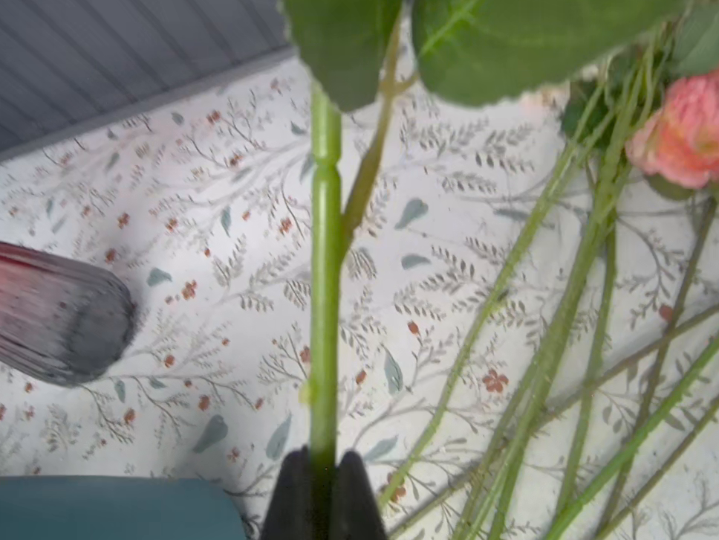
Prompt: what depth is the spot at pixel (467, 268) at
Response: 37.1 centimeters.

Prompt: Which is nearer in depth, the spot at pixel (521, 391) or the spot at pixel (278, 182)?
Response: The spot at pixel (521, 391).

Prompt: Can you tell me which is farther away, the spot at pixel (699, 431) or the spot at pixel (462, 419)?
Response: The spot at pixel (462, 419).

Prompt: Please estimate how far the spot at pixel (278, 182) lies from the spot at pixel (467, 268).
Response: 19.9 centimeters.

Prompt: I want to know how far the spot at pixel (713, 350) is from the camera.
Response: 28.5 centimeters.

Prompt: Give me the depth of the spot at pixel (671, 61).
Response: 29.6 centimeters.

